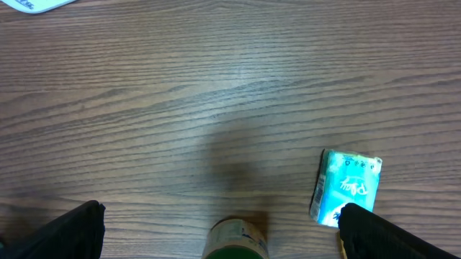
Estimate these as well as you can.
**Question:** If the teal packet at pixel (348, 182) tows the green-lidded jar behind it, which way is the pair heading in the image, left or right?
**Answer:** right

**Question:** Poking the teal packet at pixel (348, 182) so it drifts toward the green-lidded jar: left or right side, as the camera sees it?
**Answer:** right

